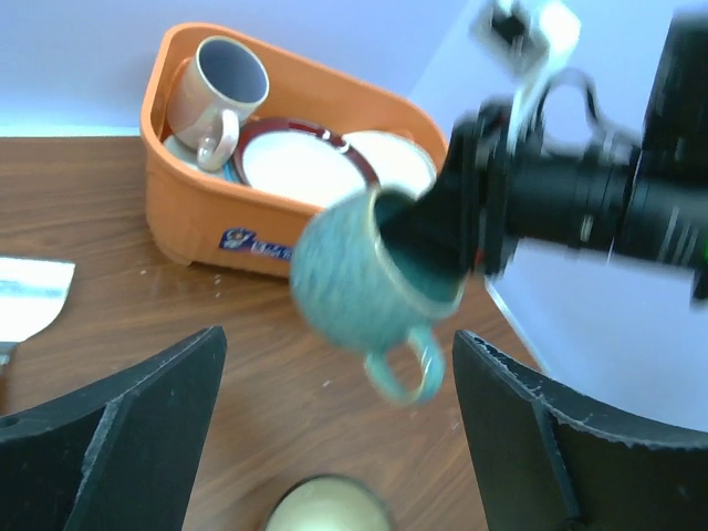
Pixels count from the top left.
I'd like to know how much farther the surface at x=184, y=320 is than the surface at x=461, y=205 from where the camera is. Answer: Just about 0.210m.
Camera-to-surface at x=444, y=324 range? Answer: About 0.657m from the camera.
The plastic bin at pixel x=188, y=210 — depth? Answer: Estimated at 0.425m.
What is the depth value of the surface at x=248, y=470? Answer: The surface at x=248, y=470 sits about 0.421m away.
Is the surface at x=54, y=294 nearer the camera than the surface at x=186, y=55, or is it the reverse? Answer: The closer one is the surface at x=54, y=294.
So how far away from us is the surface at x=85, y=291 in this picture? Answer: It's roughly 0.445m from the lens.
